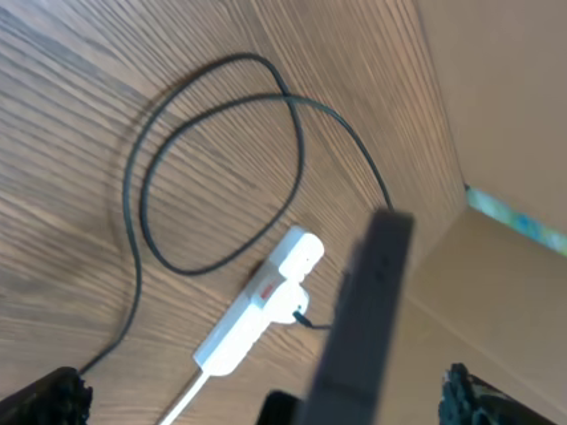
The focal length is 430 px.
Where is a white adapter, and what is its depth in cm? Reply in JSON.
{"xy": [274, 296], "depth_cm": 47.2}
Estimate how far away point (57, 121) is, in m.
0.29
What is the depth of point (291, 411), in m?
0.21
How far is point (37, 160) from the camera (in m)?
0.29
